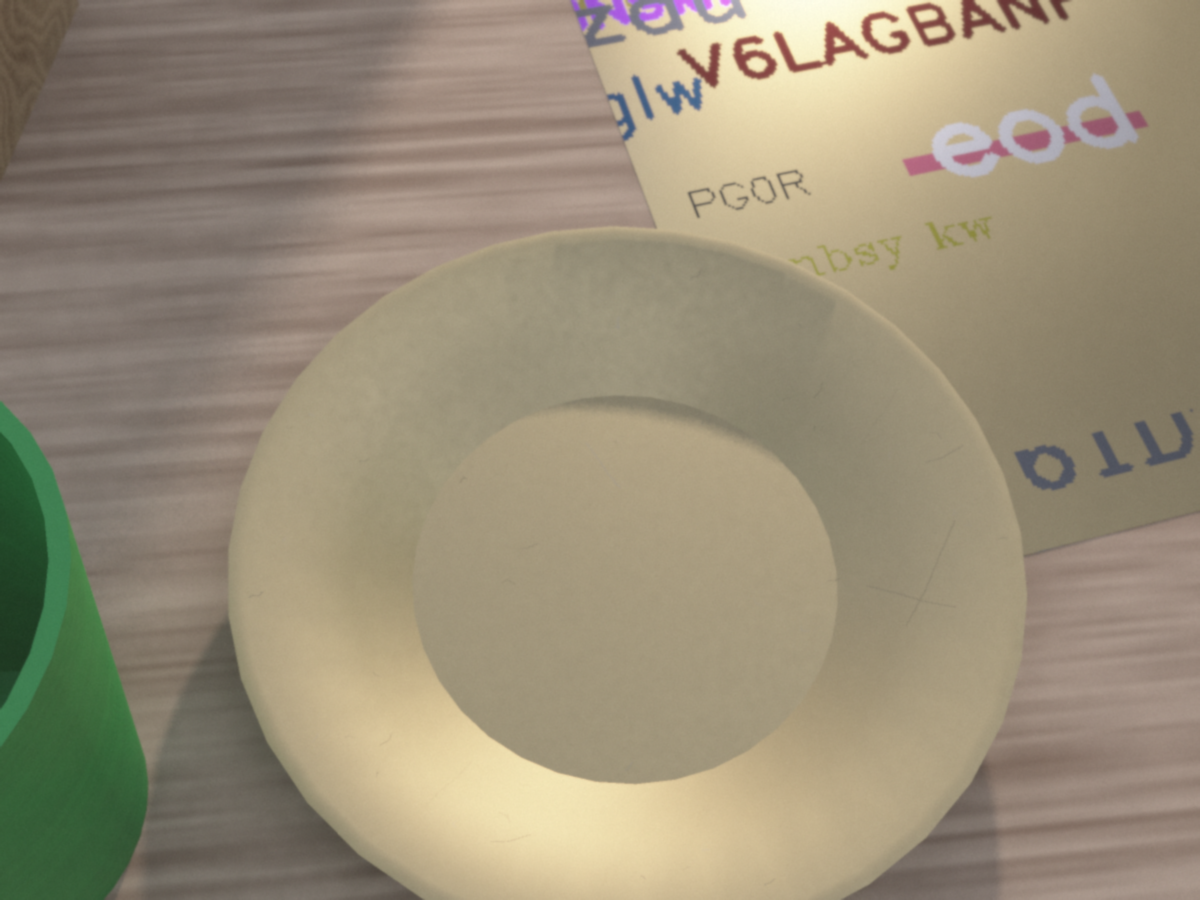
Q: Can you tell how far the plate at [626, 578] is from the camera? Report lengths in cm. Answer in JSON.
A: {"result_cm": 30.1}
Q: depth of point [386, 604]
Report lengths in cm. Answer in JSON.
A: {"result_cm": 29.3}
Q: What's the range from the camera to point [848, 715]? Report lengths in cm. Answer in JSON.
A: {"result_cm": 28.2}
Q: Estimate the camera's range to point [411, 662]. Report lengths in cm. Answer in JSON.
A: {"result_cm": 28.8}
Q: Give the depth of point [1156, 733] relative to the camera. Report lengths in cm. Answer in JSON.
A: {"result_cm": 29.2}
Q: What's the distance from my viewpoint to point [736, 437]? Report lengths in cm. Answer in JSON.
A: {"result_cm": 31.8}
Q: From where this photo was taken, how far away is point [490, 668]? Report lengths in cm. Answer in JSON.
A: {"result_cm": 29.0}
